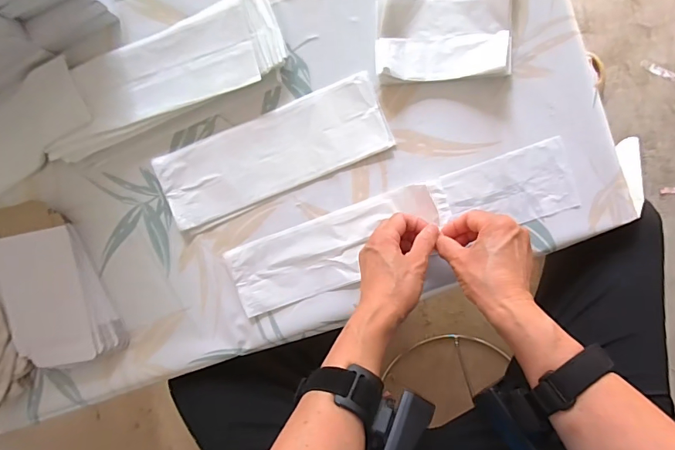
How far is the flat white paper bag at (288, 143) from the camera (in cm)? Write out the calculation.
Endpoints: (165, 199), (381, 109)
Real size ≈ 25.3 cm
Size in the image = √((381 - 165)² + (199 - 109)²) = 234 px
Focal length ≈ 440 px
Distance = focal length · real size / size in the image = 440 · 25.3 / 234 = 47.6 cm
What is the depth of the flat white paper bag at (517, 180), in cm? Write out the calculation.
Endpoints: (448, 207), (570, 170)
Real size ≈ 13.0 cm
Size in the image = √((570 - 448)² + (207 - 170)²) = 127 px
Distance = focal length · real size / size in the image = 440 · 13.0 / 127 = 45.0 cm
